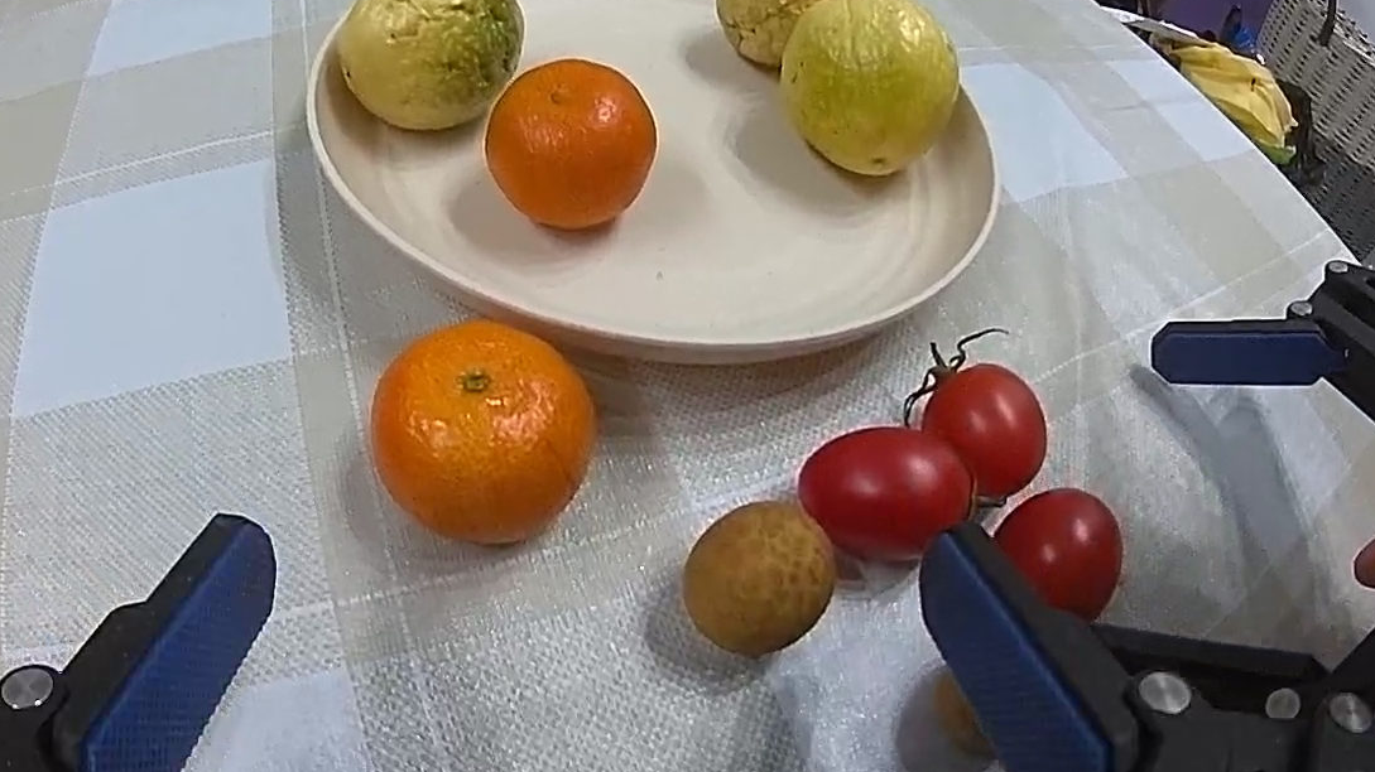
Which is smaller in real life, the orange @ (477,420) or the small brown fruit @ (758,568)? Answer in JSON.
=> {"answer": "small brown fruit"}
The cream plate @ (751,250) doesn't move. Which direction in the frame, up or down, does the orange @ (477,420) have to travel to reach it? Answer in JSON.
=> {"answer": "up"}
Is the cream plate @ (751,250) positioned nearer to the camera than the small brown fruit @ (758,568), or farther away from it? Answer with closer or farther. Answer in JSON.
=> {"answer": "farther"}
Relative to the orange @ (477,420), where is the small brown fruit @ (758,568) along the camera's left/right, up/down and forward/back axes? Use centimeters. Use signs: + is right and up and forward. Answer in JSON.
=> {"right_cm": 4.6, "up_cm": -2.4, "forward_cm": -0.6}
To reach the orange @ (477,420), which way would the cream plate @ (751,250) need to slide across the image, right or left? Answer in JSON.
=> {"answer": "left"}
